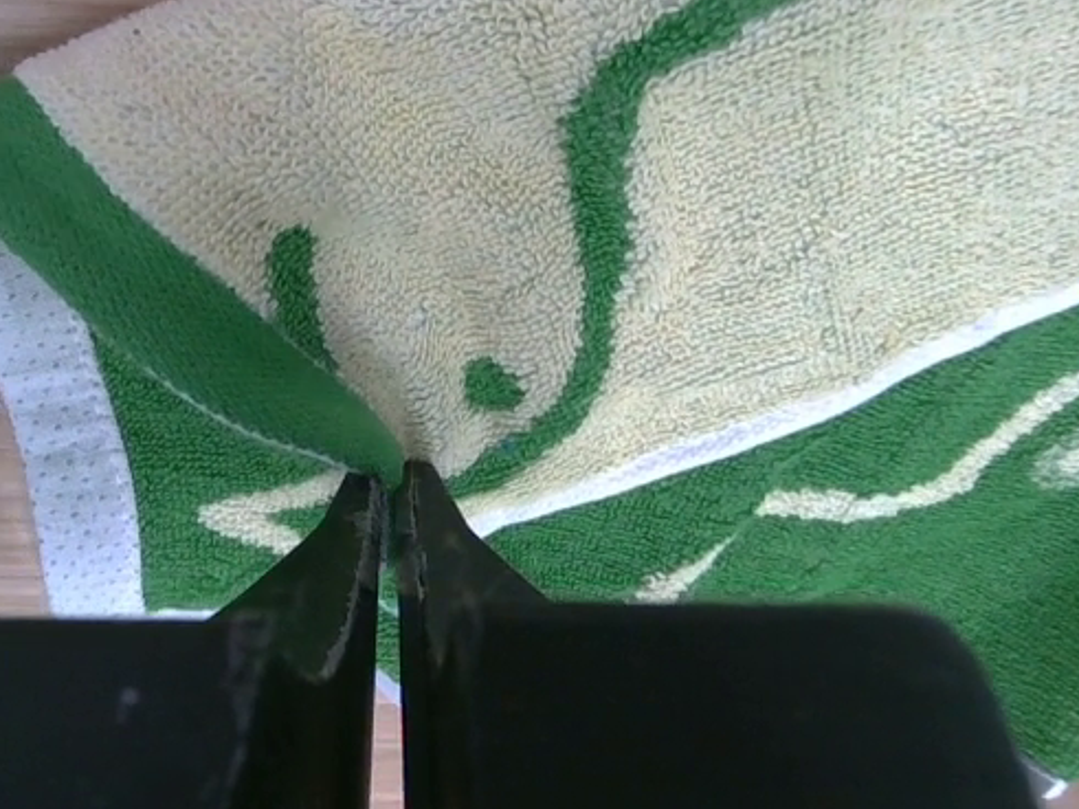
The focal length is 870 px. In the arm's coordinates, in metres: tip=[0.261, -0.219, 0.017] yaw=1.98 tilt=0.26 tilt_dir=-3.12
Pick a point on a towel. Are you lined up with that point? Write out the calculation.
Towel: pixel (673, 216)
Where the gripper would land: (393, 459)
Error right in the image ≈ 0.042 m
Error up in the image ≈ 0.046 m
Image right, in the arm's axes = (cos(yaw), sin(yaw)) = (cos(1.98), sin(1.98)) = (-0.398, 0.917)
Image up, in the arm's axes = (-sin(yaw), cos(yaw)) = (-0.917, -0.398)
Move = error right · image right + error up · image up = 0.042 · (-0.398, 0.917) + 0.046 · (-0.917, -0.398) = (-0.059, 0.020) m
Target = tip + move = (0.261, -0.219) + (-0.059, 0.020) = (0.202, -0.199) m
Distance to move = √((-0.059)² + 0.020²) = 0.062 m
Lined up (within 0.02 m)? 0.062 ≥ 0.02, so no
